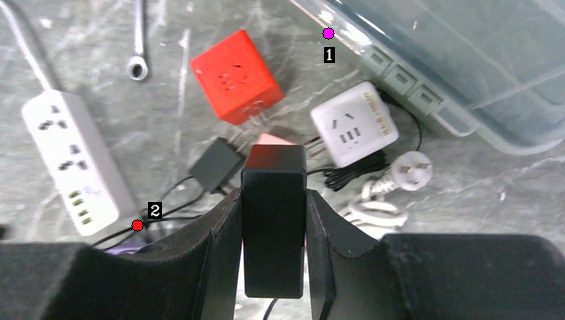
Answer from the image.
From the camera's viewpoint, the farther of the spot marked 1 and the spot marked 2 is the spot marked 2.
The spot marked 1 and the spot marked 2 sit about 0.282 m from each other.
